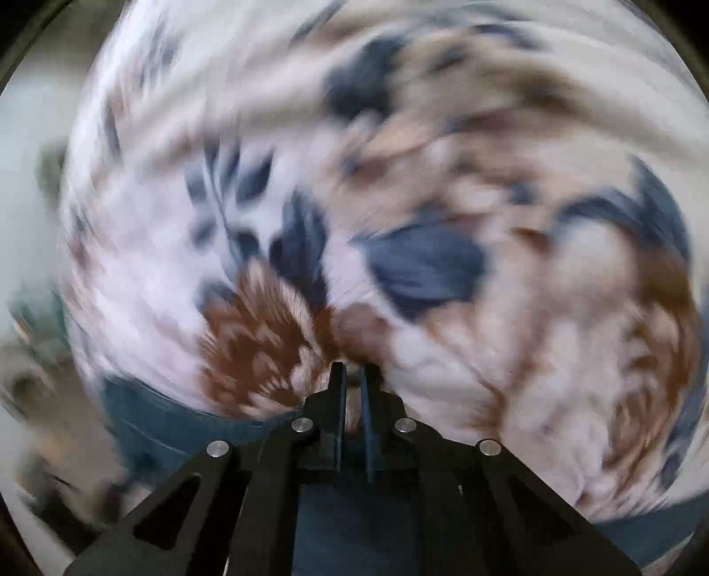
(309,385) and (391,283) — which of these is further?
(309,385)

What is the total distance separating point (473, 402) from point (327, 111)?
0.152 meters

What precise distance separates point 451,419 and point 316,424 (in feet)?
0.231

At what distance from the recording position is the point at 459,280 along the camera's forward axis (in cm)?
10.5

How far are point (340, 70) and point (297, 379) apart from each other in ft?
0.543

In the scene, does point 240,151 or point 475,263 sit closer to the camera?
point 475,263

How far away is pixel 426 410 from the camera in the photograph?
4.77 inches

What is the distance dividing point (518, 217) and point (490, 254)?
20 mm

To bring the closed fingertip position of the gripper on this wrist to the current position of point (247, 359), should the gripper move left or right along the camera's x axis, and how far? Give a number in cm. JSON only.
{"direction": "left", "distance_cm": 6.6}

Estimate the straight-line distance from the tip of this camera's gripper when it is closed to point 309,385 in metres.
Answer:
0.029

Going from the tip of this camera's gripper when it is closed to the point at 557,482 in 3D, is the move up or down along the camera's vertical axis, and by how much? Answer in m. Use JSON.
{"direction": "down", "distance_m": 0.067}

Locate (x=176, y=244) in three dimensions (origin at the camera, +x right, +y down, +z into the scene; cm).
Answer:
(-12.5, -4.2, 16.2)

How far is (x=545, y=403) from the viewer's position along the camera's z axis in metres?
0.098

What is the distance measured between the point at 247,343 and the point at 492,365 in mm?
131

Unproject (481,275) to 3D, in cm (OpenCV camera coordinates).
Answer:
(5.1, -1.1, 10.1)

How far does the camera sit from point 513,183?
8.9cm

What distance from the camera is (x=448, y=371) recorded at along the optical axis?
114 mm

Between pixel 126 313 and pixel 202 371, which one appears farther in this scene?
pixel 126 313

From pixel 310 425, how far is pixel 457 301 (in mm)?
74

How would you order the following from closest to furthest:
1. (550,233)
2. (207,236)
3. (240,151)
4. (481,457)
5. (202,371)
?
(481,457), (550,233), (240,151), (207,236), (202,371)

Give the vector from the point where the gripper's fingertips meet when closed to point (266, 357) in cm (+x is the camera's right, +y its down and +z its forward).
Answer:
(-5.1, -0.6, 2.0)

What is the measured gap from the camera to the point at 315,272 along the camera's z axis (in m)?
0.127

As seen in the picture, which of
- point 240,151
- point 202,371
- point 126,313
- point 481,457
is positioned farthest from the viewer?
point 126,313

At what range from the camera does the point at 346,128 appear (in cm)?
10.7

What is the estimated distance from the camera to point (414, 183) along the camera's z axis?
10.3cm

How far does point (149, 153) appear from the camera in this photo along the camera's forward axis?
6.28 inches

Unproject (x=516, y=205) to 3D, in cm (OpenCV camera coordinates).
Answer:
(6.5, -3.9, 9.0)
